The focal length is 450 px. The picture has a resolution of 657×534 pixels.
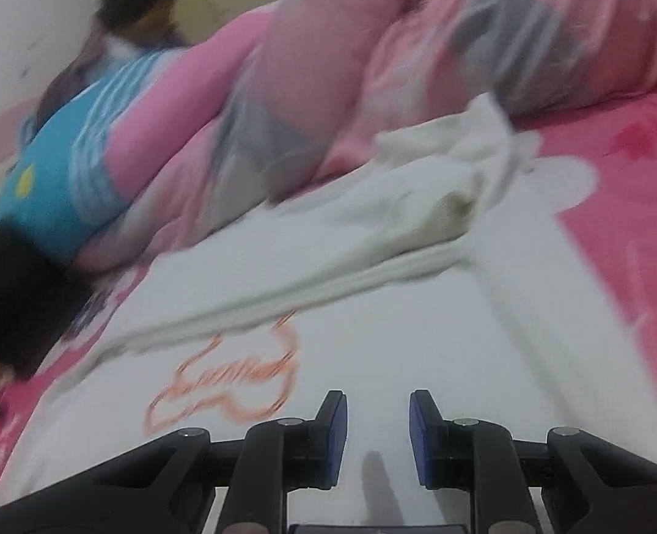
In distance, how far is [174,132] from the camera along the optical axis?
0.614m

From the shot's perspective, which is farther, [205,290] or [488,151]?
[205,290]

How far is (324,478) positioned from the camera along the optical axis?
9.0 cm

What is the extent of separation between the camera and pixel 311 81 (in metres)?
0.512

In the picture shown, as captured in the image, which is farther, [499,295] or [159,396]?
[159,396]

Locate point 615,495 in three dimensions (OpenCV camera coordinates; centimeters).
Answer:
(4.6, 3.7, 5.6)

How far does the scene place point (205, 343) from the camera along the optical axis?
355 millimetres

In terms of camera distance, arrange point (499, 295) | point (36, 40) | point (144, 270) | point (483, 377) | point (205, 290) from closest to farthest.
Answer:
point (483, 377)
point (499, 295)
point (205, 290)
point (144, 270)
point (36, 40)

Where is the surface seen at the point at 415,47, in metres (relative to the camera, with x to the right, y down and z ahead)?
(0.090, -0.244, 0.458)

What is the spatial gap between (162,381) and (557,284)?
0.290 meters

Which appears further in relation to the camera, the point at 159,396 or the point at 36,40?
the point at 36,40

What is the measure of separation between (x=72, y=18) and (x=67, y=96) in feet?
3.318

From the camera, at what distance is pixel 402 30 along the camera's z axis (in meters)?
0.503

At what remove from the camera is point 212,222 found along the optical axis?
0.566 m

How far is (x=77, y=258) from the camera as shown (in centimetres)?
72.2

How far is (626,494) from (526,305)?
0.491ft

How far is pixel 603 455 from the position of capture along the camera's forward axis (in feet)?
0.235

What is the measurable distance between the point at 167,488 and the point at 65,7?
2.211 metres

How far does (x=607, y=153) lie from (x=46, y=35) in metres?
1.997

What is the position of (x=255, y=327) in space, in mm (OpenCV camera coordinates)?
(-54, 44, 332)

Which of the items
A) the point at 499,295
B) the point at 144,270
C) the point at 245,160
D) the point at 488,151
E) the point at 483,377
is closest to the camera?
the point at 483,377

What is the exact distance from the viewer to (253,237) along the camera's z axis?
471 mm

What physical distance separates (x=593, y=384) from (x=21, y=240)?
875 millimetres
